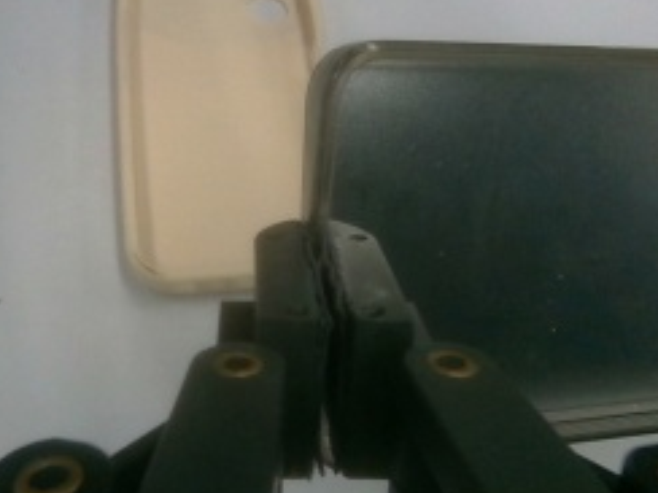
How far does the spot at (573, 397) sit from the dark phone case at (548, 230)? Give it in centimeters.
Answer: Around 4.8 centimeters.
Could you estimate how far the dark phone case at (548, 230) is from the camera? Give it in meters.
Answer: Estimated at 0.156 meters.
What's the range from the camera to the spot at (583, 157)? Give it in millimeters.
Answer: About 153 millimeters.
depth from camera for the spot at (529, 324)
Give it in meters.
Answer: 0.160 meters from the camera.
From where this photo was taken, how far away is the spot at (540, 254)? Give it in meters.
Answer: Looks like 0.157 meters.
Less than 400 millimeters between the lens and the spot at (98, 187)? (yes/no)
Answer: yes
